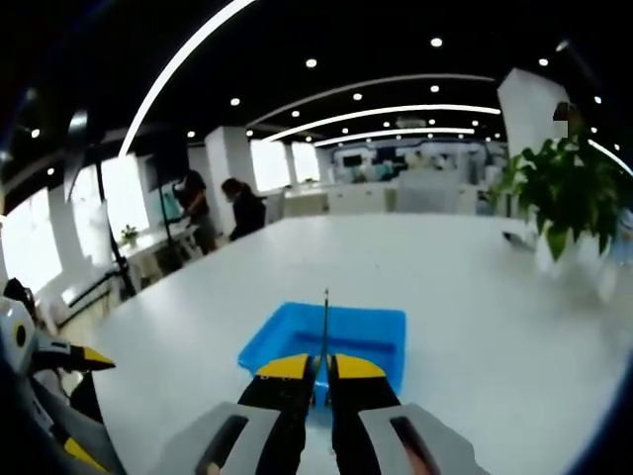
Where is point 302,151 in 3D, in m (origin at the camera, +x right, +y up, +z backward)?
(-0.485, 2.780, -5.334)

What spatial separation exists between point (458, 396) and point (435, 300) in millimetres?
190

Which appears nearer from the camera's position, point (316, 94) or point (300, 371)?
point (300, 371)

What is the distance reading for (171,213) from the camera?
1502mm

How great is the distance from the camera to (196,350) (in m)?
0.274

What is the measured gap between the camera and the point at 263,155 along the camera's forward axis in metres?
4.754

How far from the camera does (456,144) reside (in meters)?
3.981

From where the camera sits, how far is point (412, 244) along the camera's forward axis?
22.00 inches

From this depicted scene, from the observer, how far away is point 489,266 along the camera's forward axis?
366 millimetres

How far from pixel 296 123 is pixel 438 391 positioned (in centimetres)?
536.2

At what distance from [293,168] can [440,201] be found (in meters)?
4.850

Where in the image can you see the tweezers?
(325, 321)

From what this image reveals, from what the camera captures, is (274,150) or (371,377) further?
(274,150)

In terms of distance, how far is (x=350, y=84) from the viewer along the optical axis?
264.4 cm

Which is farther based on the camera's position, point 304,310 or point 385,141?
point 385,141

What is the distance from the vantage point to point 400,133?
14.855 ft

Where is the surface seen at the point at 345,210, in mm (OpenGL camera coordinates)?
(345, 555, -2730)

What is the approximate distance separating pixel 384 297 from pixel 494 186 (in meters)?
2.891
